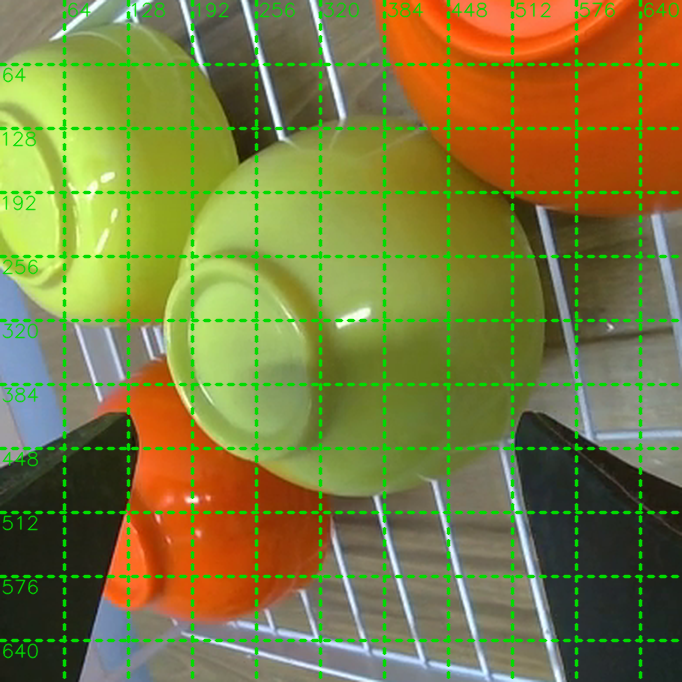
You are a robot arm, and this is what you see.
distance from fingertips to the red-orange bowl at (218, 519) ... 9.4 cm
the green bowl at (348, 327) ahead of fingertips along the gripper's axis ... 2.0 cm
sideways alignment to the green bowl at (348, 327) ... right by 0.6 cm
